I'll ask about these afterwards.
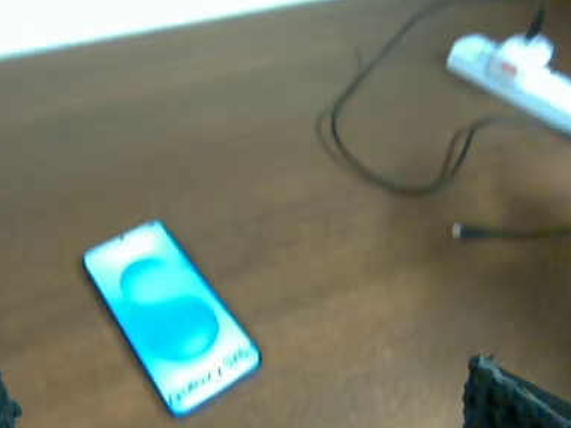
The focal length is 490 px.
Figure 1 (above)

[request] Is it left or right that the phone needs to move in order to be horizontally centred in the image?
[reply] right
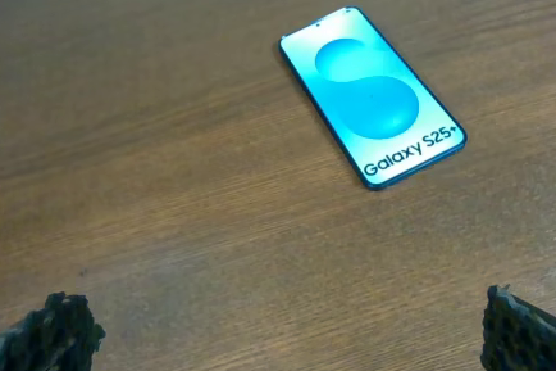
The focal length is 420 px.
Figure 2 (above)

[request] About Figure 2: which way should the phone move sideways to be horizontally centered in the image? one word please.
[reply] left
